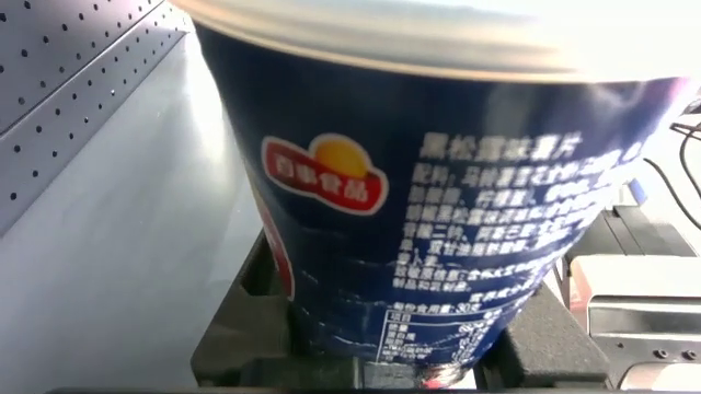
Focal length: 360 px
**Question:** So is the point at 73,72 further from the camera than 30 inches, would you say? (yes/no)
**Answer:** no

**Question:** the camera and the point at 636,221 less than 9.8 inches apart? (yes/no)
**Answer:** no

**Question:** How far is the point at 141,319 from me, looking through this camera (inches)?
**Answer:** 8.5

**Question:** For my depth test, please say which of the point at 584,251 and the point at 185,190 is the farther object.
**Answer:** point at 584,251

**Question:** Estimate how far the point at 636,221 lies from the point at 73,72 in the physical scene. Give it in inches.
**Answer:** 23.5

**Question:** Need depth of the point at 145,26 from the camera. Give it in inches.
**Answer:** 16.8

